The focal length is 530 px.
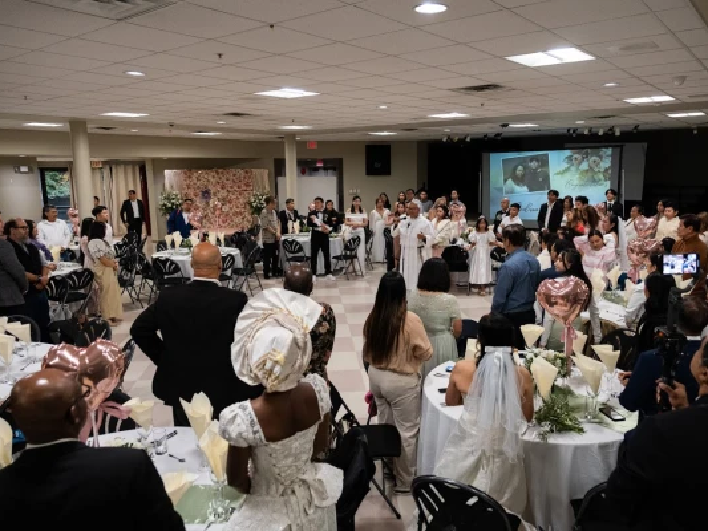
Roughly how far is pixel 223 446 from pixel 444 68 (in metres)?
4.19

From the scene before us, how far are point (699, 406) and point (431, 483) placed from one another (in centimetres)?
111

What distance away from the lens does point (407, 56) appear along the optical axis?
14.9 feet

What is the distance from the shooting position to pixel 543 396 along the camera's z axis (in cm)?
273

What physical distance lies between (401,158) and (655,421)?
56.9 ft

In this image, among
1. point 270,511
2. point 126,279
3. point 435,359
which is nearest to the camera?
point 270,511

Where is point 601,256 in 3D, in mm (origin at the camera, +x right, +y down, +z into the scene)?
(2739, -96, 5811)

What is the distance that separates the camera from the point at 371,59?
467 cm

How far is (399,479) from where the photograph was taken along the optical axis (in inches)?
138

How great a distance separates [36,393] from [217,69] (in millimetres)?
4380

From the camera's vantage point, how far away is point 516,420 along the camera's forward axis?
237 cm

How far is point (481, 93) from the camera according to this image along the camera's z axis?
6784 millimetres

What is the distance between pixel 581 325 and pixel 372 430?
2329 millimetres

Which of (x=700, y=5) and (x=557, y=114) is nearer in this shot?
(x=700, y=5)

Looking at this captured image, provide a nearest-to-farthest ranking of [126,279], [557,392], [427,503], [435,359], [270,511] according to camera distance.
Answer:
[270,511] < [427,503] < [557,392] < [435,359] < [126,279]

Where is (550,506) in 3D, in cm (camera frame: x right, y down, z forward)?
(97, 119, 259)

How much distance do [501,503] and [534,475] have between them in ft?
0.93

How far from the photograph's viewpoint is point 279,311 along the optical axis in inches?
77.9

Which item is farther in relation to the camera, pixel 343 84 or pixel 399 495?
pixel 343 84

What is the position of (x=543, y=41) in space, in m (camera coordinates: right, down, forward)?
(1.46, -1.72, 4.05)

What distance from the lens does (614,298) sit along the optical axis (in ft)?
17.2

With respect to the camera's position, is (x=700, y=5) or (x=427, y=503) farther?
(x=700, y=5)

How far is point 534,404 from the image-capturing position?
2875 millimetres
